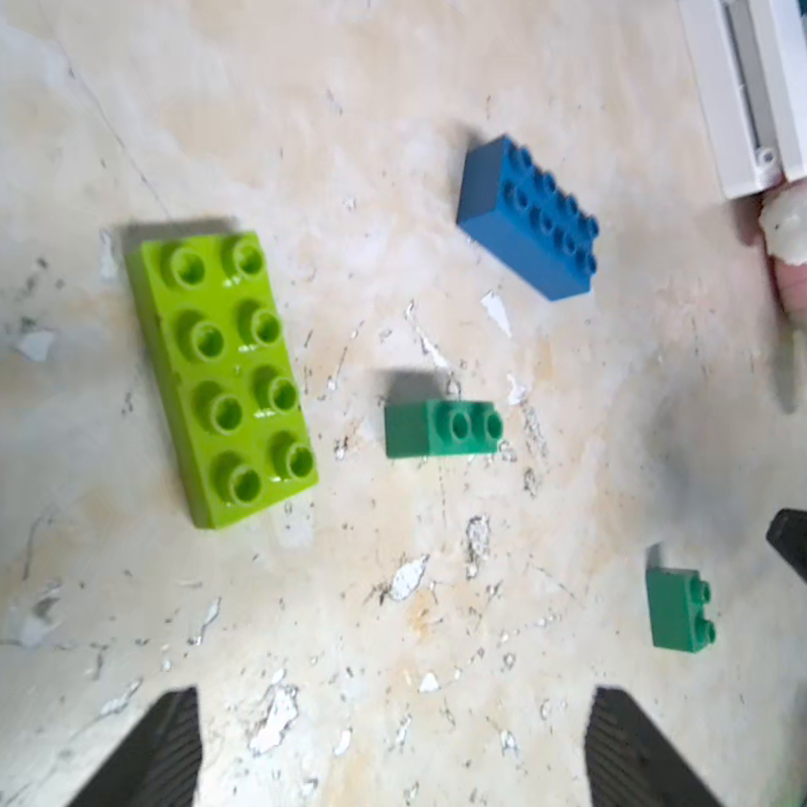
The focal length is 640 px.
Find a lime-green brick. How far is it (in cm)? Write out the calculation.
Location: (209, 316)
Edges: (160, 391), (288, 359)
Apparent span = sqrt((288 - 160)^2 + (391 - 359)^2) = 132 px
True span ≈ 3.2 cm
Depth = focal length * true span / apparent span = 640 * 3.2 / 132 = 15.5 cm
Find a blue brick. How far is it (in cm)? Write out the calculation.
Location: (522, 216)
Edges: (465, 165), (594, 273)
Apparent span = sqrt((594 - 465)^2 + (273 - 165)^2) = 168 px
True span ≈ 6.6 cm
Depth = focal length * true span / apparent span = 640 * 6.6 / 168 = 25.1 cm
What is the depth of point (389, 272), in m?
0.214
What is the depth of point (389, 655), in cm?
19.0
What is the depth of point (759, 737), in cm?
37.0
